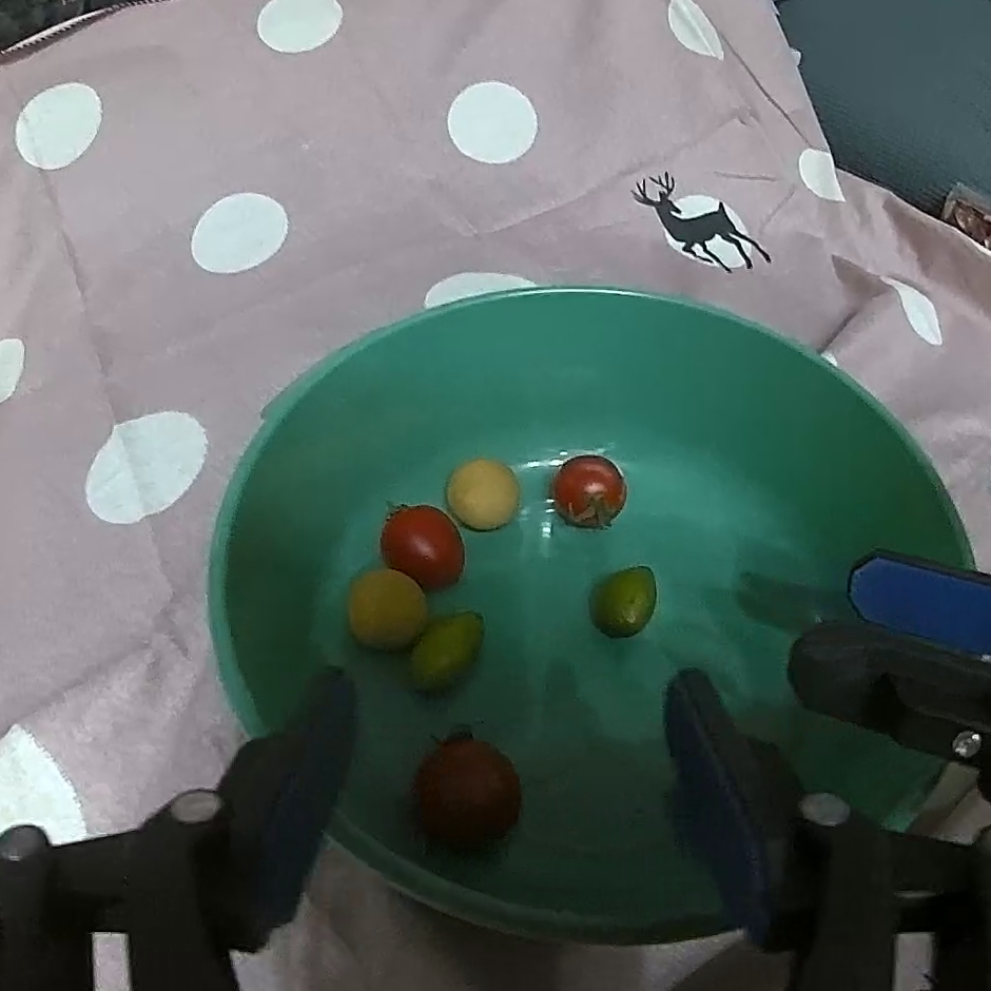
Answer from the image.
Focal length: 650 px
If a grasp were aimed at the exact centre of this view, on which side of the green bowl at (765, 469) would the gripper close, right or left? Answer in JSON.

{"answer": "left"}

If this photo were rotated 90 degrees clockwise, would the green fruit at (624, 602) end up below or above the yellow-green fruit at (385, 602)? Answer in JSON.

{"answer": "below"}

